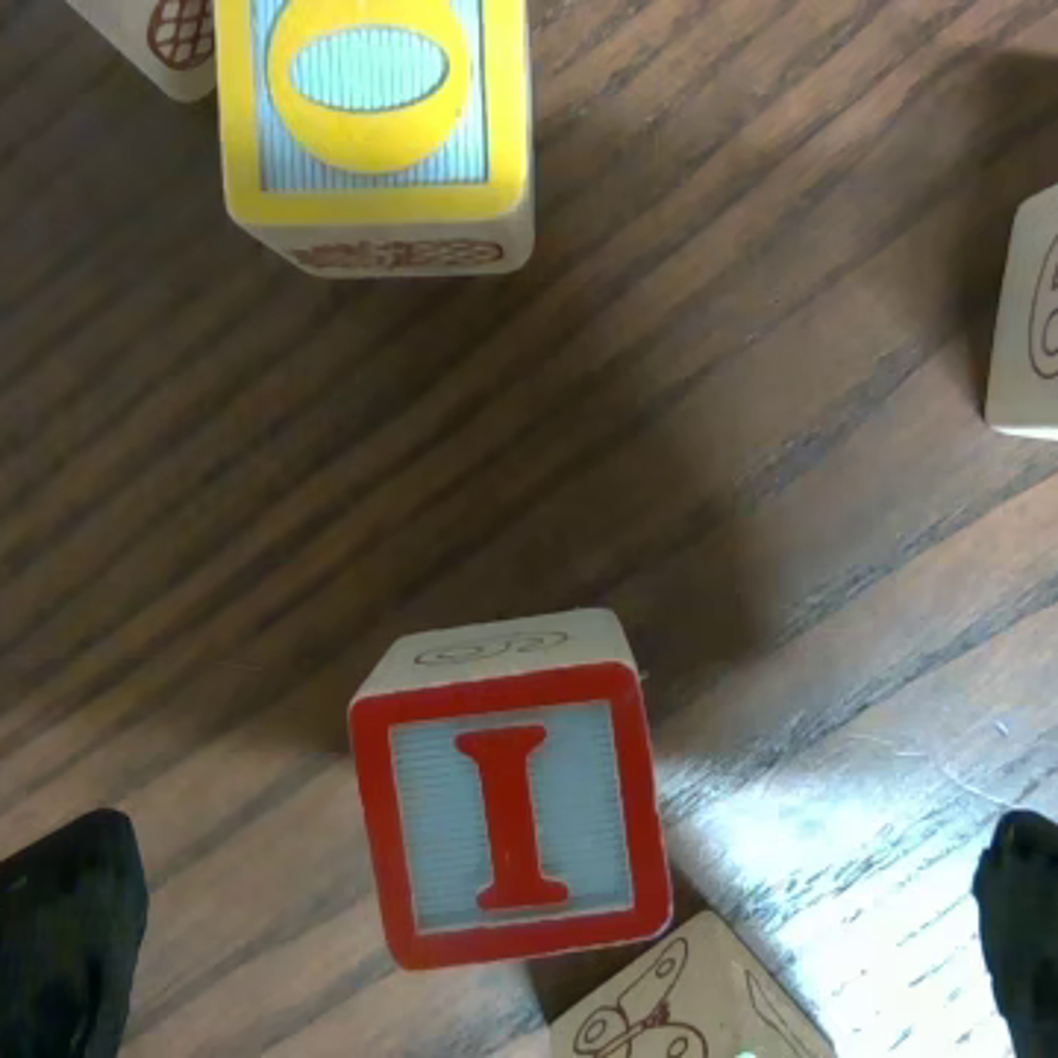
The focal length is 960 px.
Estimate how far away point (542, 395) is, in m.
0.12
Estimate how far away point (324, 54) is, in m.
0.09
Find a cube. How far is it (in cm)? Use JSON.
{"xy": [371, 86], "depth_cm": 9.0}
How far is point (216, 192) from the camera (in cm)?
12.1
